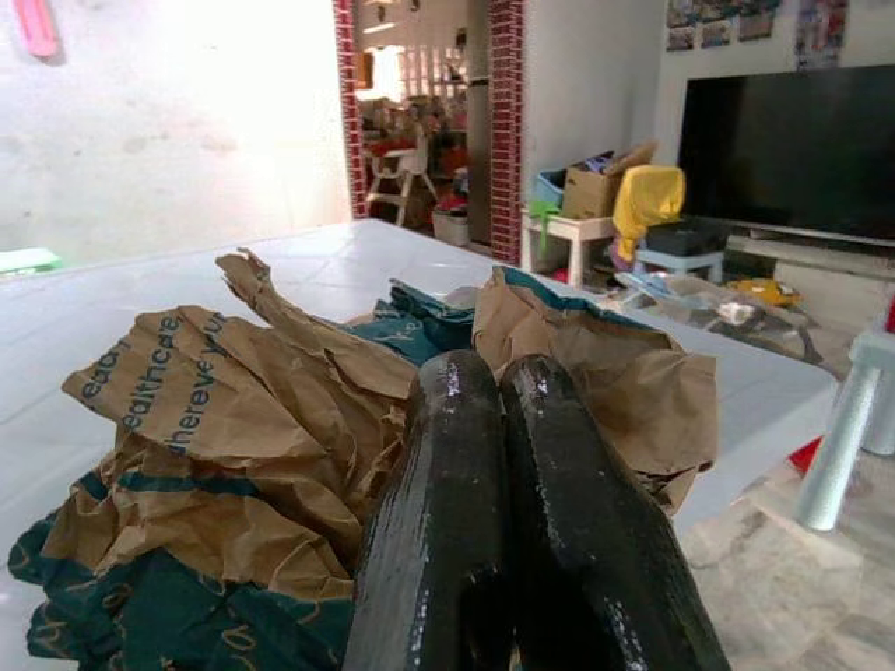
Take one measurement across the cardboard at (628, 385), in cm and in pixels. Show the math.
Physical size ≈ 5.8 cm
Endpoints: (492, 277), (715, 455)
Apparent size = √((715 − 492)² + (455 − 277)²) = 285 px
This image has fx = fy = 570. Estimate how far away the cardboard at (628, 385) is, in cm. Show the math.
Depth = focal length × physical size / apparent size = 570 × 5.8 / 285 = 11.6 cm
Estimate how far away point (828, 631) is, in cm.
101.3
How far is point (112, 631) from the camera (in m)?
0.093
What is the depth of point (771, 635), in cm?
100.9
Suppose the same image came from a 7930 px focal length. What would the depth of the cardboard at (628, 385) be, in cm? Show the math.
Depth = focal length × physical size / apparent size = 7930 × 5.8 / 285 = 161.4 cm
